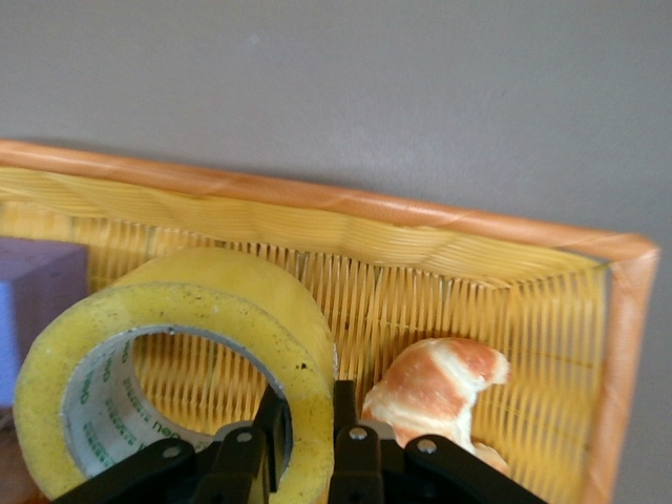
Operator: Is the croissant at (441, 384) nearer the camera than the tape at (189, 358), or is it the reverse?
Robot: the croissant
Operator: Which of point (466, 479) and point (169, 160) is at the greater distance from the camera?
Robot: point (169, 160)
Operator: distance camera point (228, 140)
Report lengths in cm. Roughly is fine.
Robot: 23 centimetres
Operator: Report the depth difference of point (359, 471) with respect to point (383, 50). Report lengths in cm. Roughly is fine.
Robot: -13 centimetres
